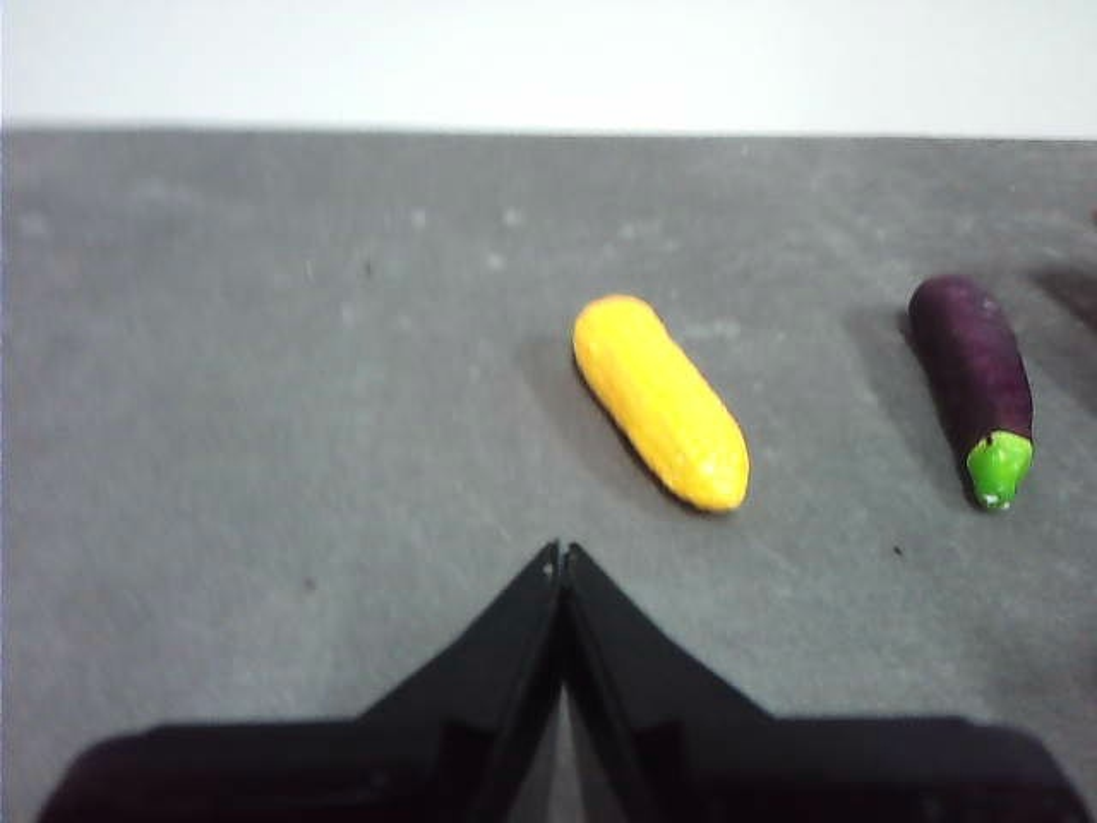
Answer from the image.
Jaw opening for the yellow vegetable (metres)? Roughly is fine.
0.04 metres
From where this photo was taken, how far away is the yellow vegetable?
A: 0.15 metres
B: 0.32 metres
B
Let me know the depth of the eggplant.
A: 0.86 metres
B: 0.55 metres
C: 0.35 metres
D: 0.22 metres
C
